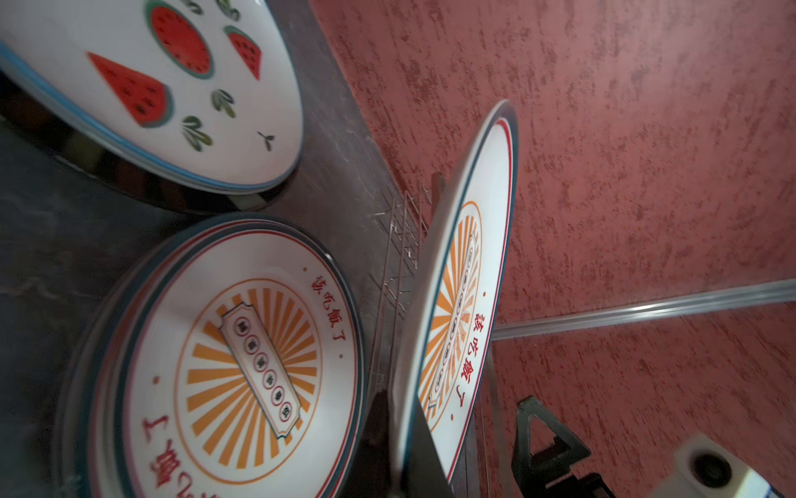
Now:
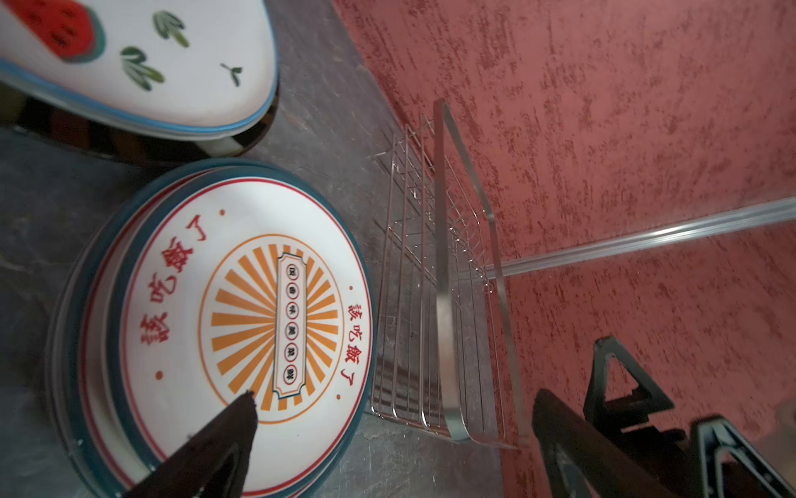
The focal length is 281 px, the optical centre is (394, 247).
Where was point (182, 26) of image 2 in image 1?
[232, 101]
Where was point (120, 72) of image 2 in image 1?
[180, 136]
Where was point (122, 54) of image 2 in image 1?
[184, 121]
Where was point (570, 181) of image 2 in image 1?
[552, 254]
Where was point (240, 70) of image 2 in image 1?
[273, 138]
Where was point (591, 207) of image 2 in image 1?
[572, 279]
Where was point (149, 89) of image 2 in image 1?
[200, 150]
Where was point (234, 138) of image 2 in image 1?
[260, 195]
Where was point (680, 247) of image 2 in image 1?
[656, 324]
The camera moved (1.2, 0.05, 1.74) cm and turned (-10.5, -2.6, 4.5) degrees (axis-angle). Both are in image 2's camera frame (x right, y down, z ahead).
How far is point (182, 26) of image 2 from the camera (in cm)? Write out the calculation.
In image 1: (232, 101)
Lens distortion: small, but non-square pixels can throw off triangulation
Depth ≈ 17.0 cm
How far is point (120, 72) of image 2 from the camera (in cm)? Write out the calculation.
In image 1: (180, 136)
Lens distortion: small, but non-square pixels can throw off triangulation
Depth ≈ 13.4 cm
